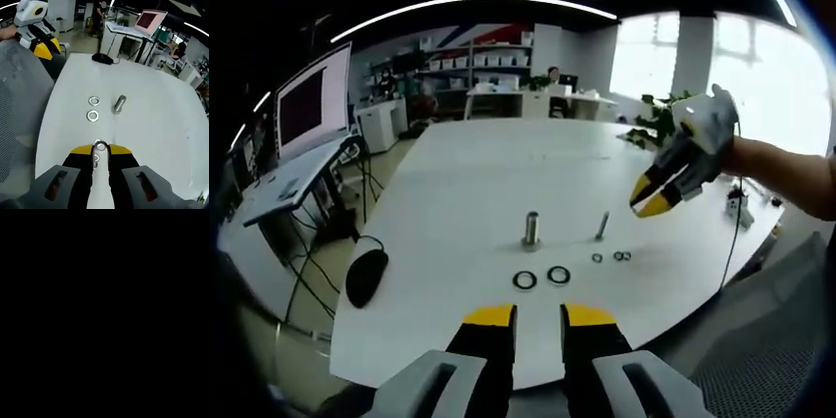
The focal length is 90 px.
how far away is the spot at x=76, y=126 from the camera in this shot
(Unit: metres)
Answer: 0.237 metres
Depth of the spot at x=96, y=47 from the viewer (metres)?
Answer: 2.290 metres
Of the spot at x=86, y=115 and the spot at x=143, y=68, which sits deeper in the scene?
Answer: the spot at x=143, y=68
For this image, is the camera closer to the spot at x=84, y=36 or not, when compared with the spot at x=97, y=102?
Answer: nope
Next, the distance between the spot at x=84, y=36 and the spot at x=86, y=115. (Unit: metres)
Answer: 3.835 metres
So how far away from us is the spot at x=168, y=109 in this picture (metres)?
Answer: 0.349 metres
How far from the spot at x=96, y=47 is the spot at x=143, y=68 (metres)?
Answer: 2.328 metres
